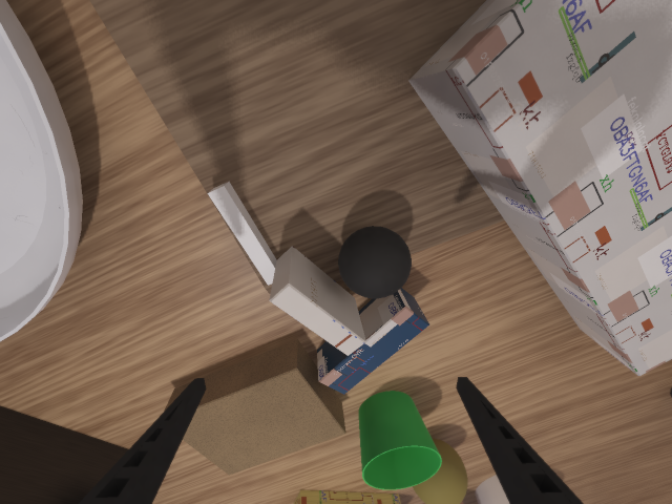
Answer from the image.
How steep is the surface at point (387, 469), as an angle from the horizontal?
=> 84°
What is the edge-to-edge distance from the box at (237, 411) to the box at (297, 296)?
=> 43 mm
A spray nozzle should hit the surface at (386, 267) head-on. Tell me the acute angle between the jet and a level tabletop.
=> 68°
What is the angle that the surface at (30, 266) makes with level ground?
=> 23°
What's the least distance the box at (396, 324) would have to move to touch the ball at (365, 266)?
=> 14 mm
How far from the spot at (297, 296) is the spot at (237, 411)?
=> 127 mm
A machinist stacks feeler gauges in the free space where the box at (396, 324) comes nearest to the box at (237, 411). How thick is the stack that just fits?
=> 8 mm
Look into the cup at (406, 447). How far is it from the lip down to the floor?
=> 49 mm
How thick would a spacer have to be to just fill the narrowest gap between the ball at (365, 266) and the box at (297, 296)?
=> 12 mm
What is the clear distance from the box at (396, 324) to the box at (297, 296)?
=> 13 mm
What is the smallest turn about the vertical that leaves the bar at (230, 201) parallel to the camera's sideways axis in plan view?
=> 67°
